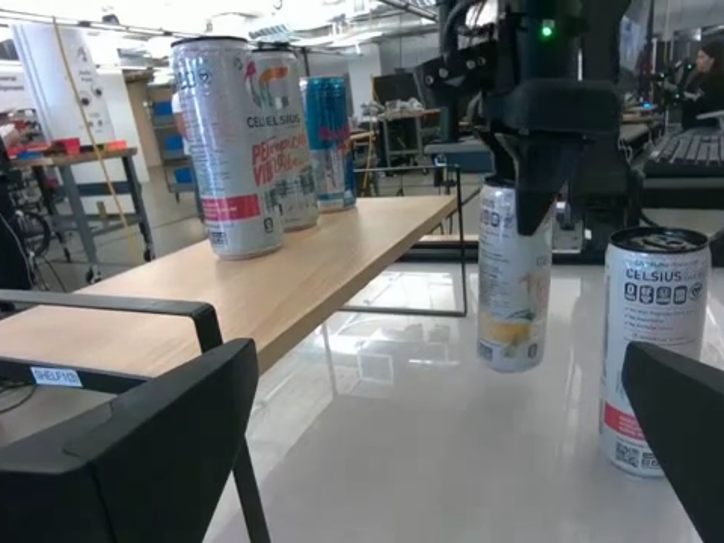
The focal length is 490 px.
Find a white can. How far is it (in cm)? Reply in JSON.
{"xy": [228, 128], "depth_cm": 34.2}
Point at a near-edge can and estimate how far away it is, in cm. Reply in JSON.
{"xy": [512, 254], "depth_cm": 36.5}
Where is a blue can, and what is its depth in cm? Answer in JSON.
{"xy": [325, 89], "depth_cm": 48.0}
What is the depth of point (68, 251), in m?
3.334
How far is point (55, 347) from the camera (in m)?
0.246
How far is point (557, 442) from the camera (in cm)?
38.1
